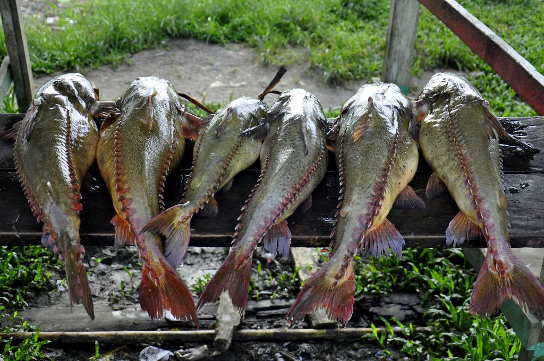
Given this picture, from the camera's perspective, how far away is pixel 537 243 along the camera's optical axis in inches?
96.4

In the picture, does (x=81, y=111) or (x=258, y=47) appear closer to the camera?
(x=81, y=111)

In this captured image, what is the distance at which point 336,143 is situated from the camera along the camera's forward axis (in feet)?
9.30

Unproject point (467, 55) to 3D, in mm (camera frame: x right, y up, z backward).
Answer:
(2669, 1710, -7082)

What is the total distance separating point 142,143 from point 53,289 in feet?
6.47

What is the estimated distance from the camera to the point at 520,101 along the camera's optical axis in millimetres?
6238

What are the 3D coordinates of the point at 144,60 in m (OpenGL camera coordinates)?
(-1.79, 1.68, -7.25)

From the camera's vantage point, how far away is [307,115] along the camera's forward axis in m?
2.85

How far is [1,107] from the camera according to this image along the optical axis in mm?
5262

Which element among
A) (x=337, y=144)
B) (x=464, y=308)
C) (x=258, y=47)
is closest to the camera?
(x=337, y=144)

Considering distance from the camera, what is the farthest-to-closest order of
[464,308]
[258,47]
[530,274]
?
[258,47]
[464,308]
[530,274]

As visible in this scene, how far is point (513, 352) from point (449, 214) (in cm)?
148

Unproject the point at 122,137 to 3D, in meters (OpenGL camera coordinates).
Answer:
(-0.76, 0.22, -2.63)

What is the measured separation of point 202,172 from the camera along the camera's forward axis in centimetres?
255

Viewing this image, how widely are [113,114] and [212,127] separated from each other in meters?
0.57

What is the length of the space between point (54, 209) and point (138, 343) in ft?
4.99

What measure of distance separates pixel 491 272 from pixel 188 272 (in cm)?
263

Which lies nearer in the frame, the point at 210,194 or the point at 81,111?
the point at 210,194

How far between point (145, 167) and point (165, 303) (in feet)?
2.30

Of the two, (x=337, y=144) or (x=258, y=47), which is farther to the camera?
(x=258, y=47)

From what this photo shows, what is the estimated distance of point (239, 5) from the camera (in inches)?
320

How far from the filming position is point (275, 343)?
355 cm

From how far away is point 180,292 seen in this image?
2133mm
